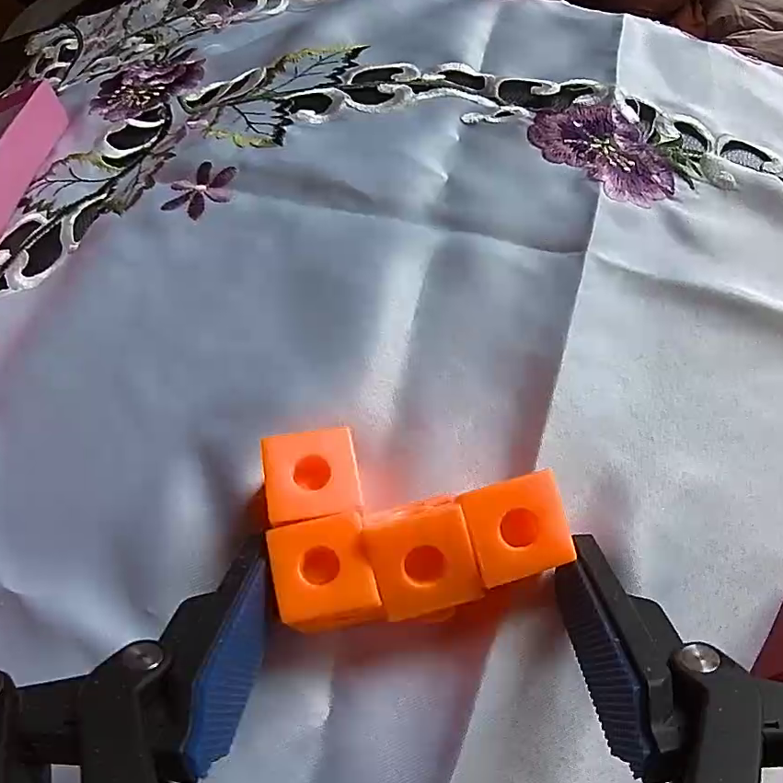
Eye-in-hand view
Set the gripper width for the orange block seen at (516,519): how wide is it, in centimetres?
1.9
